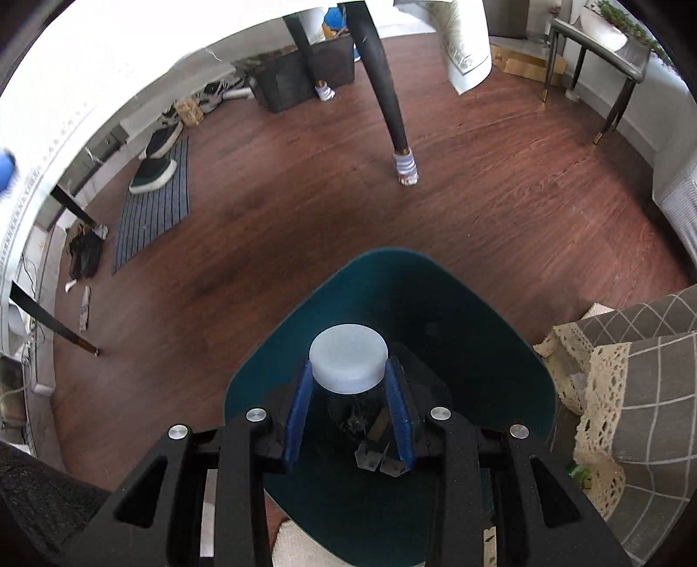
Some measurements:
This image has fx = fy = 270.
Input: How far away does the spot at pixel (261, 109) sit from the point where this was shot, in inches? Format: JSON
Output: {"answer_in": 32.9}
Input: What is the distance between the camera and the spot at pixel (458, 115), in inches? Format: JSON
Output: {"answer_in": 26.4}
Input: The spot at pixel (451, 263) and the spot at pixel (261, 223): which of them is farther from the lens? Format: JSON
Output: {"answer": "spot at pixel (261, 223)"}
Input: Assess if the spot at pixel (459, 179) is at a larger distance from the camera than the spot at pixel (291, 479). Format: JSON
Output: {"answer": true}
Input: If you stretched a string from the spot at pixel (406, 117) straight to the spot at pixel (261, 223), how long would it be, in inches? Format: JSON
Output: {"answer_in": 21.7}
Input: Estimate the distance between the camera and the spot at pixel (406, 117). (in inches) Format: JSON
Output: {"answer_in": 27.1}
